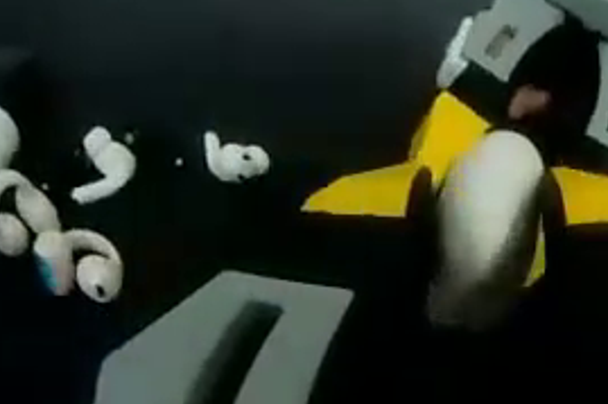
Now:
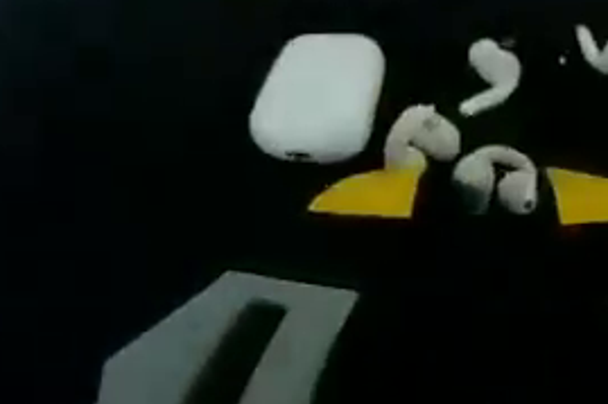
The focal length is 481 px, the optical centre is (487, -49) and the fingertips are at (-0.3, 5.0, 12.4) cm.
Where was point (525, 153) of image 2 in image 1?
[114, 243]
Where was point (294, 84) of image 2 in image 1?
out of view
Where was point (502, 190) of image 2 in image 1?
[79, 272]
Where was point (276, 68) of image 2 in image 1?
out of view
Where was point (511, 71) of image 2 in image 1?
[124, 165]
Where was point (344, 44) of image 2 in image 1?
out of view
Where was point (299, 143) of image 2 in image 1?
out of view
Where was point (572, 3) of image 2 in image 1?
[221, 112]
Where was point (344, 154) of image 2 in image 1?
out of view
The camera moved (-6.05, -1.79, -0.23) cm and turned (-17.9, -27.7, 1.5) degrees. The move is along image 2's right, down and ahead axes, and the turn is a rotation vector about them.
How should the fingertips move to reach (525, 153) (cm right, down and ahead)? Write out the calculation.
Same point in image 1: (114, 243)
Lens distortion: too large to triangulate
Depth ≈ 15.4 cm
Right of the camera ≈ 1.3 cm
Down from the camera ≈ 7.0 cm
From the fingertips = (right, down, depth) - fingertips = (1.3, 7.0, 15.4) - (-0.3, 5.0, 12.4) = (1.6, 2.0, 3.0) cm
Would closing now pinch that exact spot? no
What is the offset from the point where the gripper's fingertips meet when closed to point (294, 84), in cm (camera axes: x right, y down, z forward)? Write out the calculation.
Same point in image 1: out of view, so can't triangulate
Depth ≈ 15.6 cm
Right of the camera ≈ -6.8 cm
Down from the camera ≈ 4.7 cm
From the fingertips = (right, down, depth) - fingertips = (-6.8, 4.7, 15.6) - (-0.3, 5.0, 12.4) = (-6.5, -0.3, 3.2) cm
Would closing now pinch that exact spot? no
